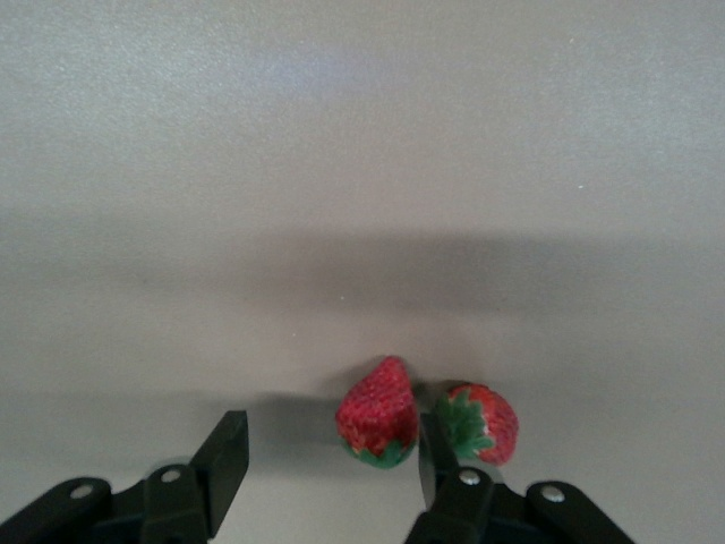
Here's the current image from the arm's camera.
The red strawberry @ column 376, row 416 measures 3.1cm across.
The estimated depth of the red strawberry @ column 376, row 416 from the camera is 15.3cm.
